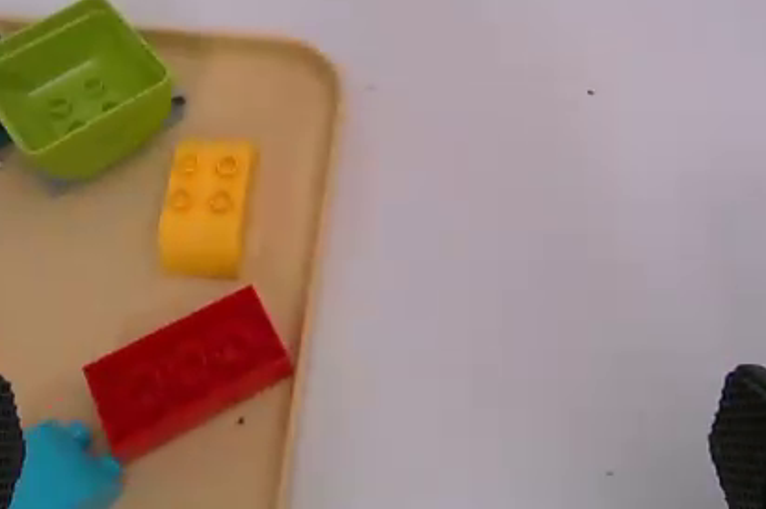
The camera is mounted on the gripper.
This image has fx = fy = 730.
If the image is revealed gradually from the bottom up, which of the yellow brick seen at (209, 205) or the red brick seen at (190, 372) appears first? the red brick
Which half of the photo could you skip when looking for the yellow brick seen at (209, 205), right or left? right
